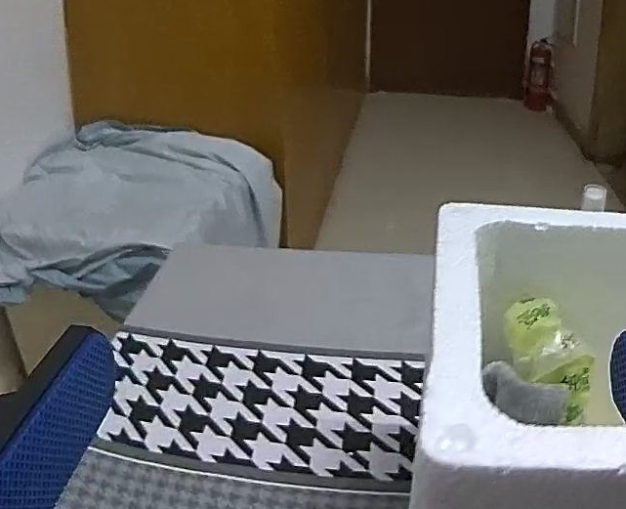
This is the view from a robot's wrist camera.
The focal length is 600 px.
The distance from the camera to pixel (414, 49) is 12.2 ft.
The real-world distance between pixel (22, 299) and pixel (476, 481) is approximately 3.8 ft.
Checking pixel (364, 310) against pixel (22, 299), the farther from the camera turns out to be pixel (22, 299).
